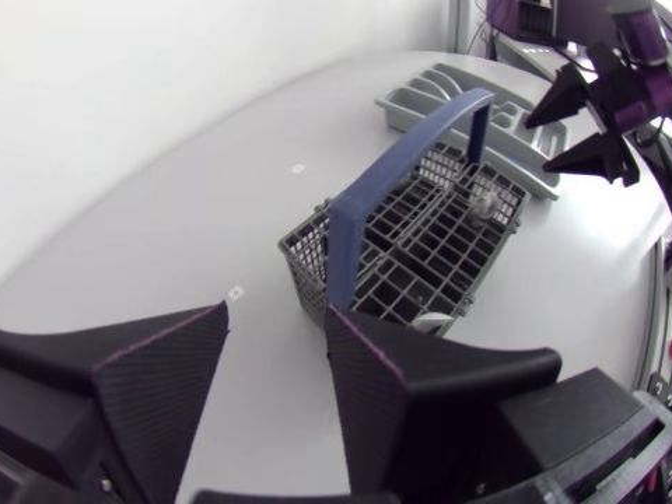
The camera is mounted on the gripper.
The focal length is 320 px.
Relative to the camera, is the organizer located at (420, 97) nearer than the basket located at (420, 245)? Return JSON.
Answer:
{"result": false}
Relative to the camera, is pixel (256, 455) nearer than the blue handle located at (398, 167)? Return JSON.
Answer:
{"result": false}
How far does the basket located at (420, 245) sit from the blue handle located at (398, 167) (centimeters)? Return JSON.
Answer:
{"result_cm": 9.9}
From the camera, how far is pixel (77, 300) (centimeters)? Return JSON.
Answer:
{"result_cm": 35.8}
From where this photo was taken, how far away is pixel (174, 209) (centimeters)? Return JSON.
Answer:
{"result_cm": 46.0}
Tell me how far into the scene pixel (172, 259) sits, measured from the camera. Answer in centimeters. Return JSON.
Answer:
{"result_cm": 40.1}
